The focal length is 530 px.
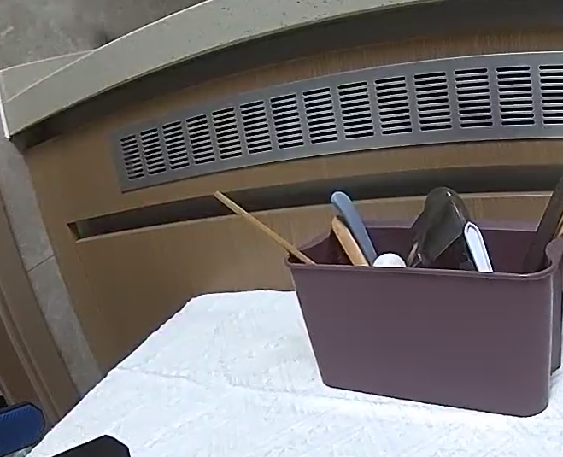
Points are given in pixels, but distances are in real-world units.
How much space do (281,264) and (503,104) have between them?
0.30m

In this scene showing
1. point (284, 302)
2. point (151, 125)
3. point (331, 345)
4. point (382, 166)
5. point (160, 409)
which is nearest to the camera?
point (331, 345)

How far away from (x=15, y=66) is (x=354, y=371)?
0.70m

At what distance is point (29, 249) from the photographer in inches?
29.62

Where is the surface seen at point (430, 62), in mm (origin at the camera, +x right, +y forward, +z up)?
(125, 451, 155)

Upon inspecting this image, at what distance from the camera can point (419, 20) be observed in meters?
0.44

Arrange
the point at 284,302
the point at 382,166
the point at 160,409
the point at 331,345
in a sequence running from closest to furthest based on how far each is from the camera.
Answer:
the point at 331,345, the point at 160,409, the point at 382,166, the point at 284,302

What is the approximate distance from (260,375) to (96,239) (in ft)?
1.34

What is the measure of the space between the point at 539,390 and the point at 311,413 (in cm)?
16.6

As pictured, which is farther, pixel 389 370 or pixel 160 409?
pixel 160 409

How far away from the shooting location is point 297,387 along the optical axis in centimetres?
40.7

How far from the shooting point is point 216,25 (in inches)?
20.19

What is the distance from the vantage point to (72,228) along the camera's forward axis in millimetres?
762

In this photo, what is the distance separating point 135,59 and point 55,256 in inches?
14.63

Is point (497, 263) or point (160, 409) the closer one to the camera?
point (497, 263)

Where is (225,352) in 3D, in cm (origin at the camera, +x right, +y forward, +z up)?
(-5.6, 49.6, -11.6)

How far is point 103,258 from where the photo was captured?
743 millimetres

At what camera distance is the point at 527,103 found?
420mm

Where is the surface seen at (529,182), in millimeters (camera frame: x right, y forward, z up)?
(224, 448, 49)

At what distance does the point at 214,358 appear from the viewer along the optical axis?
19.30 inches

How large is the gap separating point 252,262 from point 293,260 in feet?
0.77

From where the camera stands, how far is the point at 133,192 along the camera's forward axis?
671mm

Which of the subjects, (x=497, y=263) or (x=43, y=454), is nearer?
(x=497, y=263)
